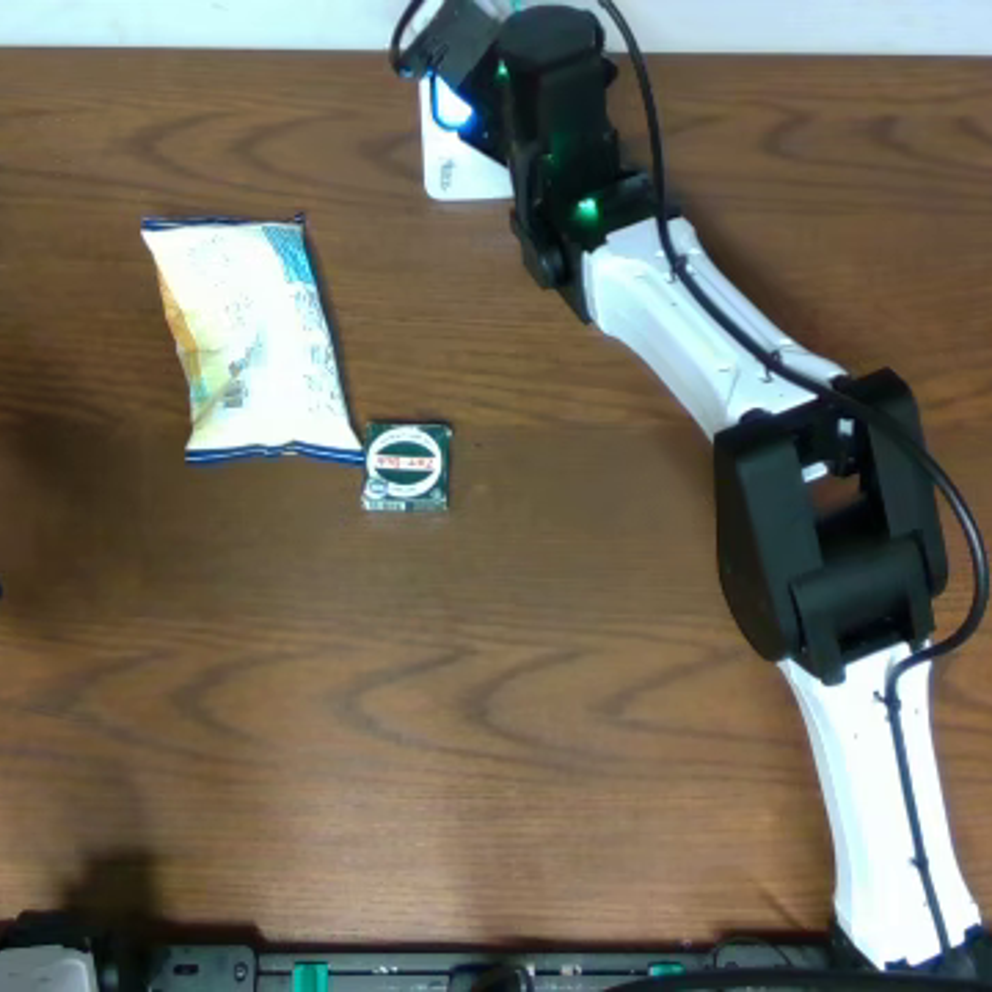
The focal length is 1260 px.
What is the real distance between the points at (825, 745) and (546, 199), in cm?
35.2
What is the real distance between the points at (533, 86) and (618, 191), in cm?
7.8
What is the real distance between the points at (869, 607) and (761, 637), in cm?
5.4
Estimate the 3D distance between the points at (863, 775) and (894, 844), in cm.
4.8
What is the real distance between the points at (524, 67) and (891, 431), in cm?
30.1
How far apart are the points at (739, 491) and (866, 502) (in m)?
0.08
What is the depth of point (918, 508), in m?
0.59
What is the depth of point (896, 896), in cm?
66.0
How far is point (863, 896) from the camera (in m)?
0.68
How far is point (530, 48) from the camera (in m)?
0.72
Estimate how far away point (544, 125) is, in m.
0.73
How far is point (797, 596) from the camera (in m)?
0.58
